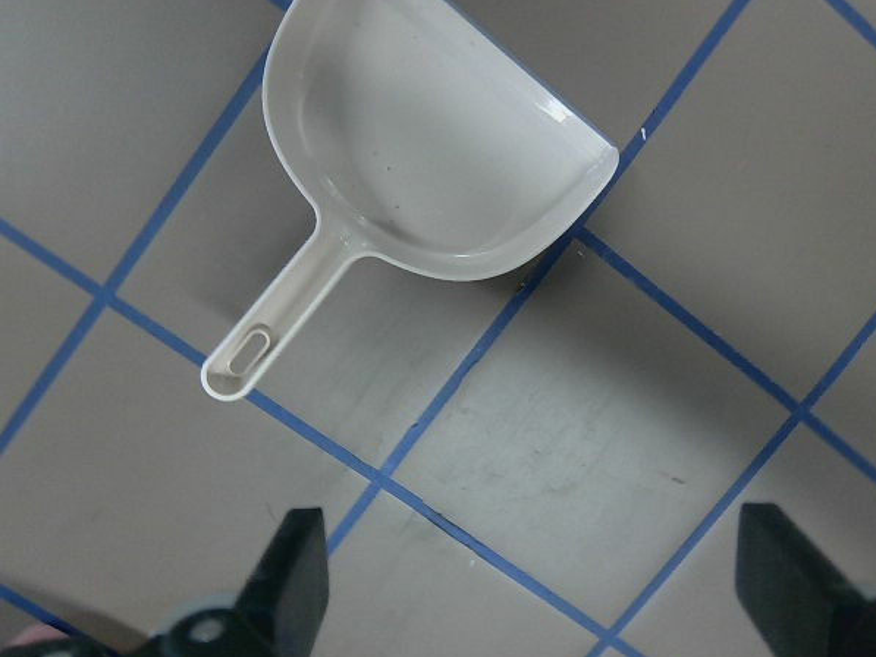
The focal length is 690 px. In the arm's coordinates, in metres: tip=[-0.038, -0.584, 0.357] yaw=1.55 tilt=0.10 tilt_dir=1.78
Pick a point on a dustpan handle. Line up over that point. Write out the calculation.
Dustpan handle: pixel (279, 313)
Where the gripper would land: (461, 313)
Error right in the image ≈ -0.115 m
Error up in the image ≈ 0.013 m
Image right, in the arm's axes = (cos(yaw), sin(yaw)) = (cos(1.55), sin(1.55)) = (0.021, 1.000)
Image up, in the arm's axes = (-sin(yaw), cos(yaw)) = (-1.000, 0.021)
Move = error right · image right + error up · image up = -0.115 · (0.021, 1.000) + 0.013 · (-1.000, 0.021) = (-0.015, -0.115) m
Goal = tip + move = (-0.038, -0.584) + (-0.015, -0.115) = (-0.053, -0.699) m
Distance to move = √((-0.015)² + (-0.115)²) = 0.116 m
Lined up before the move (within 0.02 m)? 0.116 ≥ 0.02, so no
